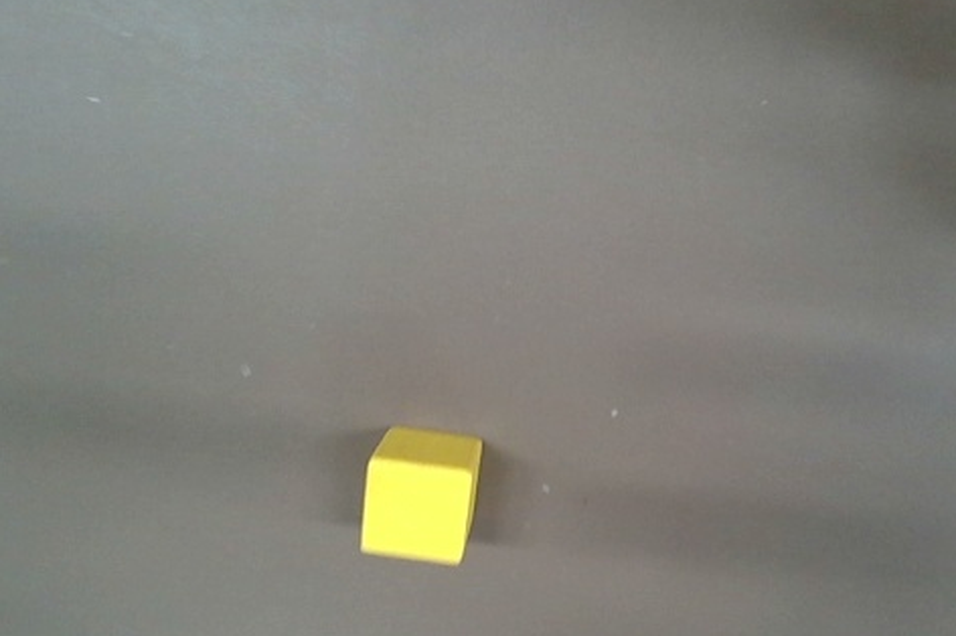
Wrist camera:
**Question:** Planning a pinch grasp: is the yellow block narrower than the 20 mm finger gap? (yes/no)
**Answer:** No

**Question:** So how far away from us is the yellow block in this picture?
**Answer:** 369 mm

